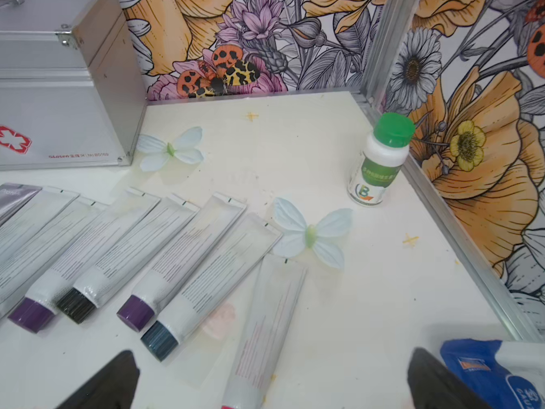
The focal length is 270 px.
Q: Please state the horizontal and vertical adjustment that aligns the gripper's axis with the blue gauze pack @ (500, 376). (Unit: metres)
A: Right by 0.205 m, then down by 0.156 m.
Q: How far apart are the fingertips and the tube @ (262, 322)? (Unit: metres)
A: ~0.190 m.
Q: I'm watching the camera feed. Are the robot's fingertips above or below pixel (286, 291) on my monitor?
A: Below.
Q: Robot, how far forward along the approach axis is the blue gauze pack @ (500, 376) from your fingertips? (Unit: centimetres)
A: ~9.4 cm.
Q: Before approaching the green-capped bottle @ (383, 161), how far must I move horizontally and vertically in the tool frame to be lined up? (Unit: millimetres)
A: Right by 135 mm, then down by 24 mm.
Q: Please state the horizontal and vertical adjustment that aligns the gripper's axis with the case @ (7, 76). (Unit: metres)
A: Left by 0.290 m, then up by 0.068 m.
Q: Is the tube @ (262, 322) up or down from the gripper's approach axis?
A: Down.
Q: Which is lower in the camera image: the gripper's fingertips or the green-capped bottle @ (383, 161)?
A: The gripper's fingertips.
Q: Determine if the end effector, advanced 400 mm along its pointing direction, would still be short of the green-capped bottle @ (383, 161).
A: No.
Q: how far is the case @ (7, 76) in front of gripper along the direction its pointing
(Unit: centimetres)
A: ~25.4 cm.
